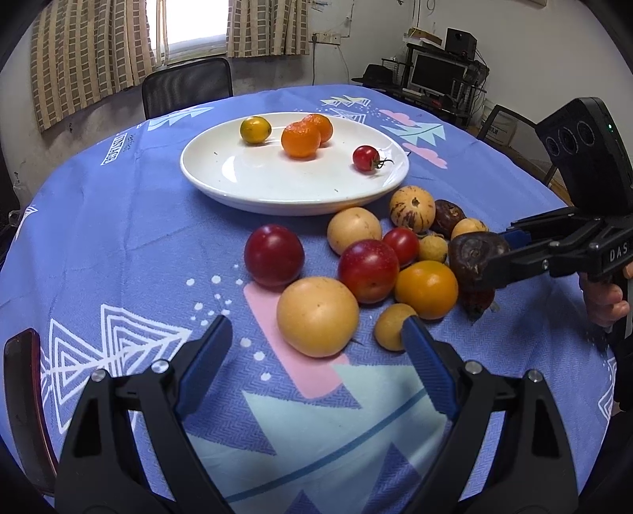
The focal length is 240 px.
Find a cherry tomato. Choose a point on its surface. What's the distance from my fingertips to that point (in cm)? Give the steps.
Where the fingertips would meet: at (316, 314), depth: about 13.1 cm
Cherry tomato: at (366, 158), depth: about 24.6 cm
Forward = object depth - fingertip depth = 24.6 - 13.1 = 11.5 cm
Right of the fingertips: about 5.4 cm
Down from the fingertips: about -13.5 cm
Total distance = sqrt(forward^2 + right^2 + down^2) = sqrt(11.5^2 + 5.4^2 + (-13.5)^2) = 18.5 cm
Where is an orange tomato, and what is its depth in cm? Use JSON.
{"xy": [426, 290], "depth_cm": 13.5}
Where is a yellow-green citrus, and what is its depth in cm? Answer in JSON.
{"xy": [255, 129], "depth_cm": 28.0}
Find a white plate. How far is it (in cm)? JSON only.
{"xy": [206, 174], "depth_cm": 23.3}
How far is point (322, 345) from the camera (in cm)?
11.6
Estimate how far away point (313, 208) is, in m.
0.174
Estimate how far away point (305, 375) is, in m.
0.120
